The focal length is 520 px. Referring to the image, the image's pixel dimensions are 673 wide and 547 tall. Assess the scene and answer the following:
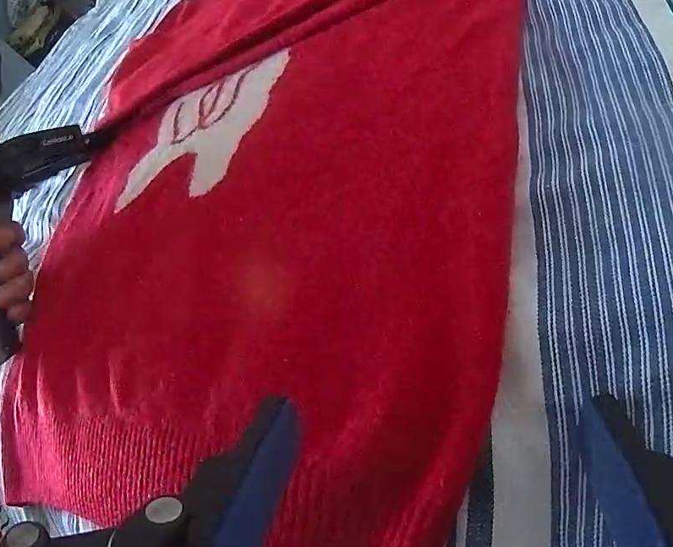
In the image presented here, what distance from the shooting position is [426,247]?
0.477 feet

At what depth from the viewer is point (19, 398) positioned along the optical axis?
28.1 cm

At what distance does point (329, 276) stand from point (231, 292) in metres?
0.043

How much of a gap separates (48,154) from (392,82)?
25.5 centimetres

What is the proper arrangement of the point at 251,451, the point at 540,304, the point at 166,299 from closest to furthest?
1. the point at 251,451
2. the point at 540,304
3. the point at 166,299

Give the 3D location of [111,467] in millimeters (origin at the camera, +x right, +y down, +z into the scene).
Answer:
(-96, 78, 193)

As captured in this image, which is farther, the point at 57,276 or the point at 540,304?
the point at 57,276

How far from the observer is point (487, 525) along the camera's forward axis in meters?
0.111

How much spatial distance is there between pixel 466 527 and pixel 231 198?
0.503ft

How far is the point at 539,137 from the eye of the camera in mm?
151

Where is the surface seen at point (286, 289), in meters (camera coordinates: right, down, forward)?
(-0.016, 0.005, 0.168)

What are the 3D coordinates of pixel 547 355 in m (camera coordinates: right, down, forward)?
(0.051, 0.020, 0.121)

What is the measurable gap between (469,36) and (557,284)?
108mm

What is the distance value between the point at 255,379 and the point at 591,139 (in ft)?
0.412

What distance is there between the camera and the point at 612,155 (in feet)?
0.435

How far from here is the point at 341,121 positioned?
19.5cm

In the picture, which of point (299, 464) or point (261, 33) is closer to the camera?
point (299, 464)

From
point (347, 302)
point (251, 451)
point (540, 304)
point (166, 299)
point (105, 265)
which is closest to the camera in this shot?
point (251, 451)

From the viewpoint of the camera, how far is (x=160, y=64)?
35.8cm

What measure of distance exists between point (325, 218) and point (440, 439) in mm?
83

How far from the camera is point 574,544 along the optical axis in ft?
0.323

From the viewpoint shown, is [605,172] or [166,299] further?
[166,299]

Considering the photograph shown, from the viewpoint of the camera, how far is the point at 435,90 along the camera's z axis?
175 millimetres
